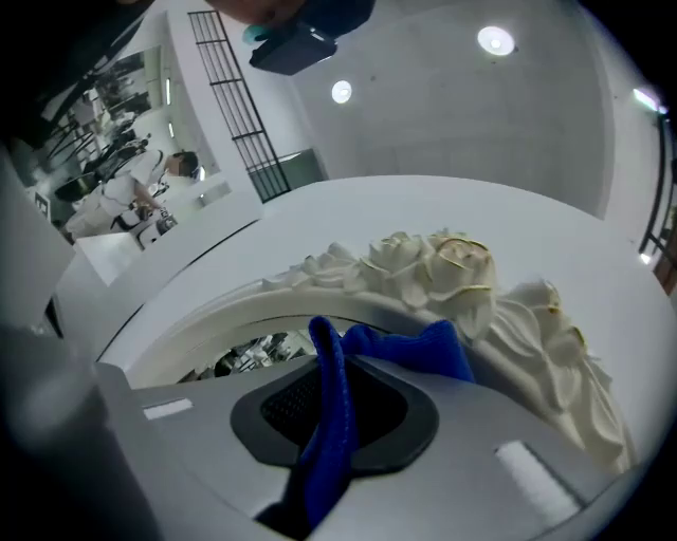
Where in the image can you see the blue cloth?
(330, 434)

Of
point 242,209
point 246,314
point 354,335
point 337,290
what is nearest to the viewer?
point 354,335

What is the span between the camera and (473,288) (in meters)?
0.07

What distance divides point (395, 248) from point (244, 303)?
0.17 meters

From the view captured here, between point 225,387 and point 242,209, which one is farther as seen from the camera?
point 242,209

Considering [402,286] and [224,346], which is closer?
[402,286]

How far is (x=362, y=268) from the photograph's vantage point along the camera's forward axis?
13.2 cm

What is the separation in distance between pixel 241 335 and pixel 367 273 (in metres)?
0.19

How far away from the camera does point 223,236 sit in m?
0.92

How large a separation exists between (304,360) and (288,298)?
0.255ft

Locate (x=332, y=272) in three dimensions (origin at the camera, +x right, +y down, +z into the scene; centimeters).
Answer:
(-0.4, -0.2, 14.4)

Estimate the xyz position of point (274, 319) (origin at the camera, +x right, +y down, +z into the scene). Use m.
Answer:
(-0.072, 0.053, 0.174)

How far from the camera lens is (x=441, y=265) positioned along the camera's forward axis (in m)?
0.09

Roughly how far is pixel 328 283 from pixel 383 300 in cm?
5.2

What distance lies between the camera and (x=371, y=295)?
0.12 m

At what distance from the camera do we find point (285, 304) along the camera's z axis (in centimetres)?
16.3

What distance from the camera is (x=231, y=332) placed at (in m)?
0.18

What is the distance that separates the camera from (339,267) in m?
0.14
